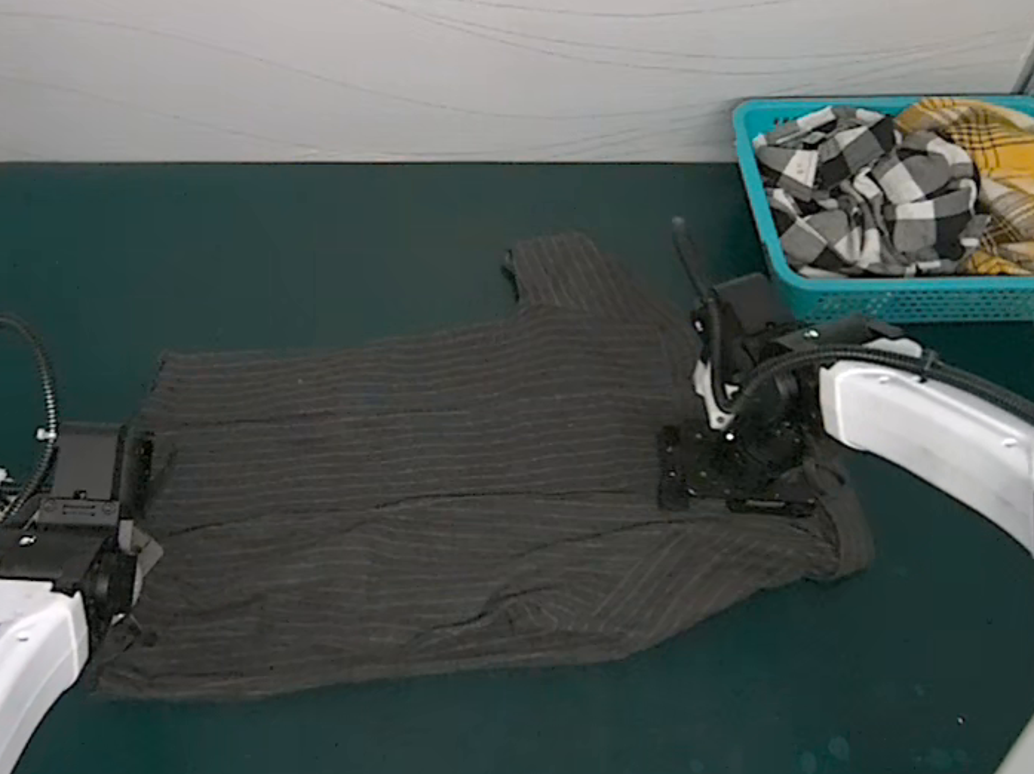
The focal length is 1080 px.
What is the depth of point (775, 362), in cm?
70.0
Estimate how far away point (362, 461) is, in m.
1.003
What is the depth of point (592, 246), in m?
1.103
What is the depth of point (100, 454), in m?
0.688
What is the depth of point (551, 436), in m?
1.016
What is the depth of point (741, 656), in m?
0.902
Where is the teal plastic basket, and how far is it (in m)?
(976, 208), 1.054 m
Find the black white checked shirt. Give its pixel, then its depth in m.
(853, 192), 1.118 m
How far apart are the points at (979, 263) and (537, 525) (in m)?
0.522
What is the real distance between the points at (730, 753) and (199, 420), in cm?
54.8
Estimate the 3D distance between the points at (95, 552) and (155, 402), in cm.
41.8
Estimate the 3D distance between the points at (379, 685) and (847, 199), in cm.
67.1
